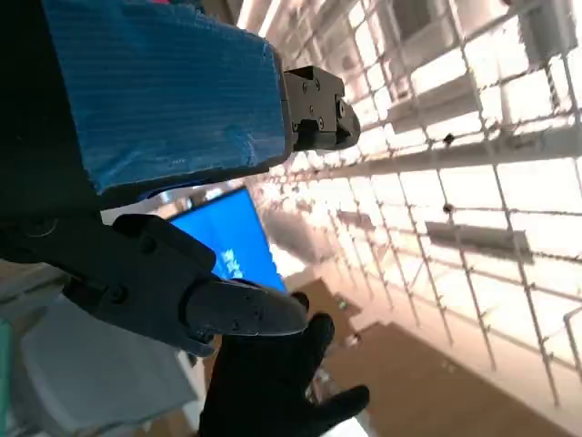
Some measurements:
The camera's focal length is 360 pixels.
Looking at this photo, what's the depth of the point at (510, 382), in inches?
Maybe 111.5 in.
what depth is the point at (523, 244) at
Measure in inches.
That's 97.1 in.
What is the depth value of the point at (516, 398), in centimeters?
I'd say 270.9 cm.
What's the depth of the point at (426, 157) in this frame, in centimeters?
It's roughly 309.2 cm from the lens.
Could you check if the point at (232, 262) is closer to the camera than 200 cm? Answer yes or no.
yes
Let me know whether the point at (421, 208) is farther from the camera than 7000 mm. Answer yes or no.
no
